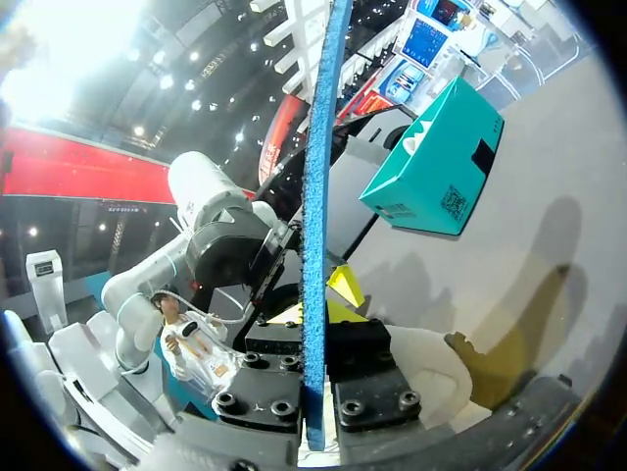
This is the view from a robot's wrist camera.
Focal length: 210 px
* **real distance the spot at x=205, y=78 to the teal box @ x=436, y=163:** 612.7 cm
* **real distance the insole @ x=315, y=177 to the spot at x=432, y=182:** 27.4 cm
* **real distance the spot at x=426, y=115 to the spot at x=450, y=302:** 47.7 cm
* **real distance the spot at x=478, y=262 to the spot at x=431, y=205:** 11.3 cm
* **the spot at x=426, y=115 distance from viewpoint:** 44.8 cm
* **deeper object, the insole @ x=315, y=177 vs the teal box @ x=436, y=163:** the teal box
